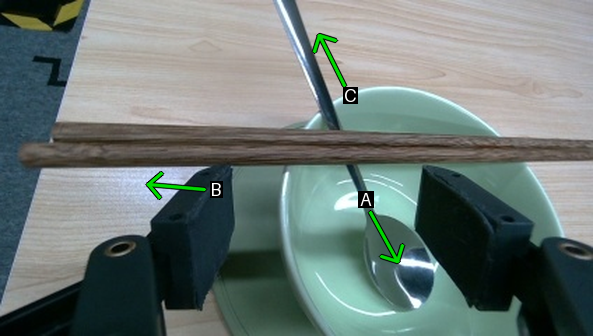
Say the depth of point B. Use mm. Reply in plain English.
Measured from the camera, point B is 163 millimeters away.
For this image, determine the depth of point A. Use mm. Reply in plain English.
The distance from the camera to point A is 141 millimeters.
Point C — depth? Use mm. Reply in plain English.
Relative to the camera, point C sits at a depth of 247 millimeters.
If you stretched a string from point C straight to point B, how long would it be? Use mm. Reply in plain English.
The real-world distance between point C and point B is approximately 174 millimeters.
